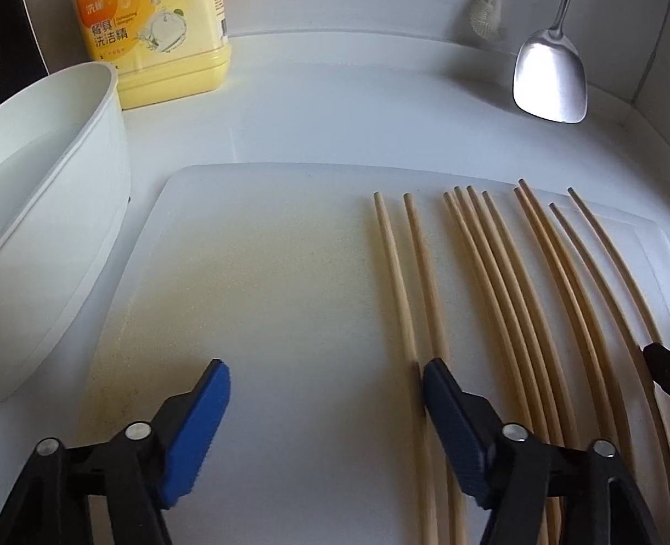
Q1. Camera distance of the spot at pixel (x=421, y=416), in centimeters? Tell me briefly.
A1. It's roughly 11.5 cm from the lens.

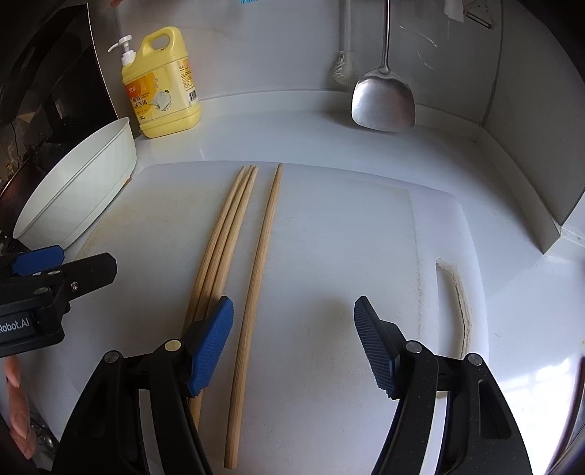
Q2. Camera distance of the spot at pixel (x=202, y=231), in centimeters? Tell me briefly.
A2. It's roughly 17.0 cm from the lens.

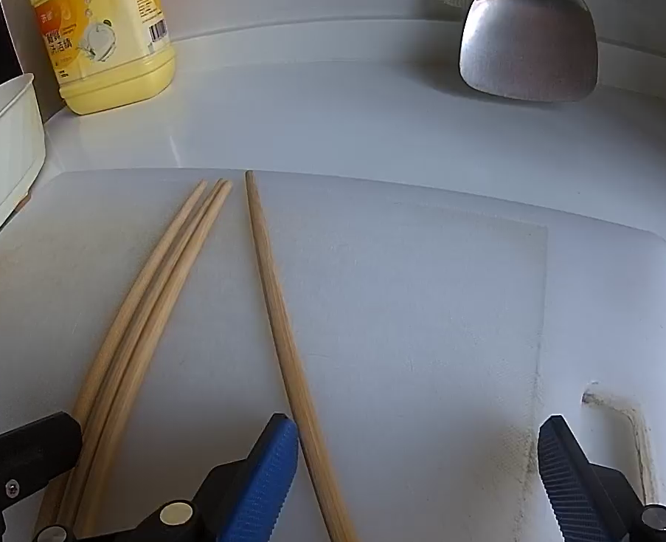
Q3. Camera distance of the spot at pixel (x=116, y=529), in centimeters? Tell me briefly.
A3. It's roughly 11.1 cm from the lens.

